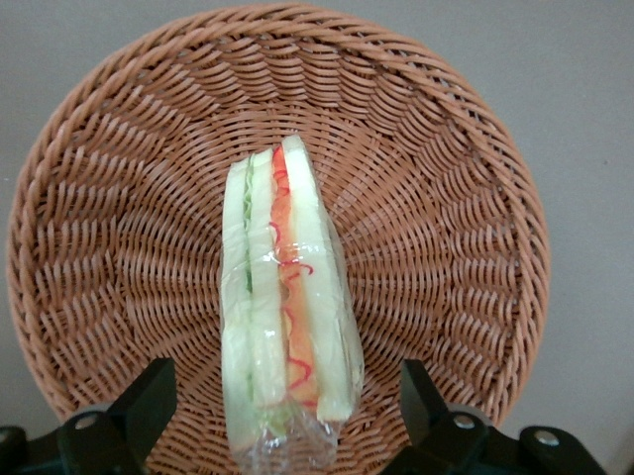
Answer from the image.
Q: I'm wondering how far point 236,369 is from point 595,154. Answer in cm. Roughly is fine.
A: About 25 centimetres apart.
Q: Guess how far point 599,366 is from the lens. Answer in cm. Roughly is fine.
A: 27 centimetres from the camera.
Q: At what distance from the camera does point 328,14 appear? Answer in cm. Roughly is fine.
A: That's 18 centimetres.
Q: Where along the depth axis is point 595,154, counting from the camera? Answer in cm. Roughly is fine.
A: Depth: 25 centimetres.
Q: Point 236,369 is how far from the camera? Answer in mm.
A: 145 millimetres, roughly.
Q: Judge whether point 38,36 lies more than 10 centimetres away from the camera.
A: yep
